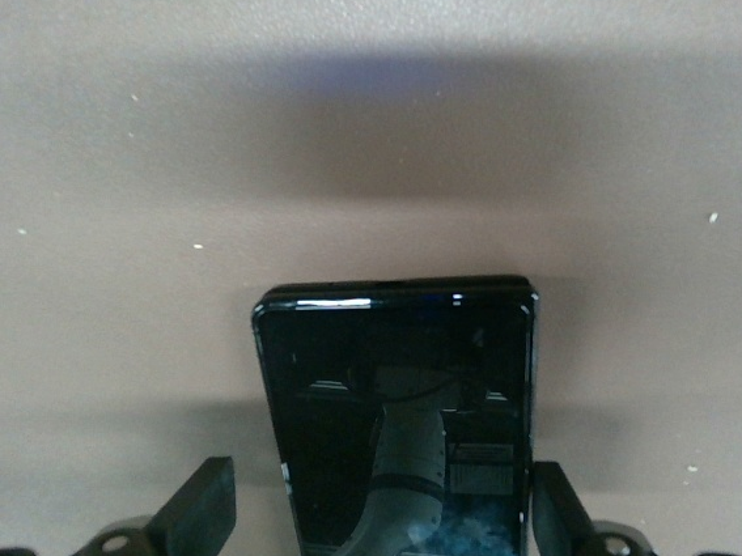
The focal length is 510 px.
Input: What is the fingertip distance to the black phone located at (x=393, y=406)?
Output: approx. 0.043m
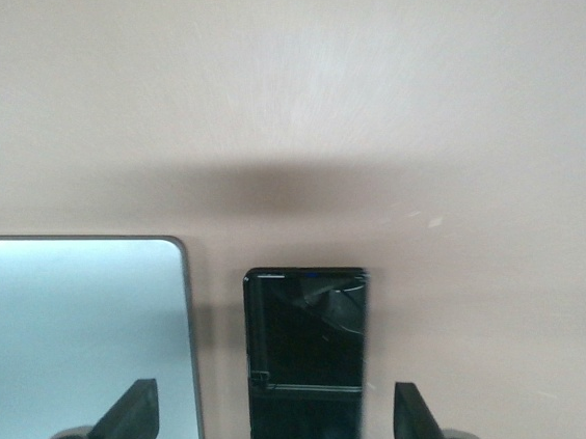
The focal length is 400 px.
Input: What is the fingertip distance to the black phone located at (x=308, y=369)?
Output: approx. 0.078m
